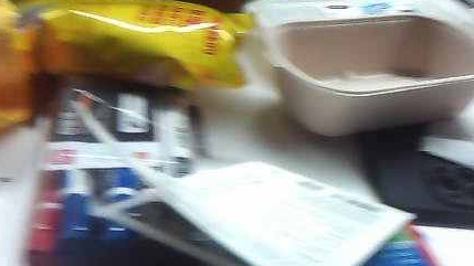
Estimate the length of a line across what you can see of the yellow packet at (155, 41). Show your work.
Physical size ~ 13.7 cm
Edge pixels: (21, 26), (233, 50)
Apparent size = sqrt((233 - 21)**2 + (50 - 26)**2) = 213 px
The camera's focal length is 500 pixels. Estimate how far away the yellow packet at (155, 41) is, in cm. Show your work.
Distance = focal length * physical size / apparent size = 500 * 13.7 / 213 = 32.2 cm
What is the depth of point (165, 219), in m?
0.21
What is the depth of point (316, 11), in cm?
48.6
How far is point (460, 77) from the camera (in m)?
0.35
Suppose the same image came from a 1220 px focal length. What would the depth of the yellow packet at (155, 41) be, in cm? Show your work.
Distance = focal length * physical size / apparent size = 1220 * 13.7 / 213 = 78.5 cm
